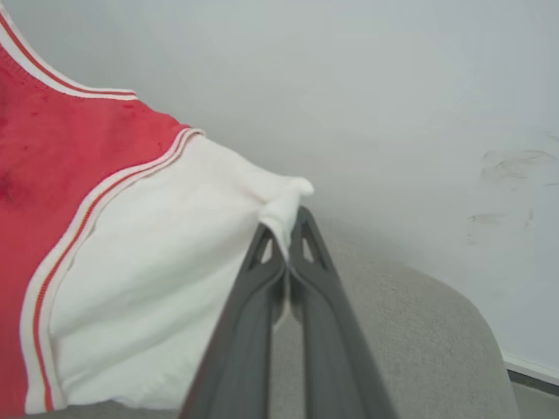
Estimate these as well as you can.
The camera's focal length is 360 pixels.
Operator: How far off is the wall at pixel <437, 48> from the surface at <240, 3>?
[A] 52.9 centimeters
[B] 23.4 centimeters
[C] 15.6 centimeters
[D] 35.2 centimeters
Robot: [B]
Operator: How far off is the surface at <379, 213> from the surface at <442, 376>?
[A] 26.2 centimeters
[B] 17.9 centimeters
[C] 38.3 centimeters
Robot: [A]
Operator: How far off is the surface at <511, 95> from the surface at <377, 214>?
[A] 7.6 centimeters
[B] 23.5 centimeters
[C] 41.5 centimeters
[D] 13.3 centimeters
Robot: [B]
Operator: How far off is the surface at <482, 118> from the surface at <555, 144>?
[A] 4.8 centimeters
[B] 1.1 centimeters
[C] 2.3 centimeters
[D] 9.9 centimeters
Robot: [D]
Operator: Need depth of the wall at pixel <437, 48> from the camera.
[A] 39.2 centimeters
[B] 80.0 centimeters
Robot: [A]
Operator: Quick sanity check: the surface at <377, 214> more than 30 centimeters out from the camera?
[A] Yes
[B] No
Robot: [A]
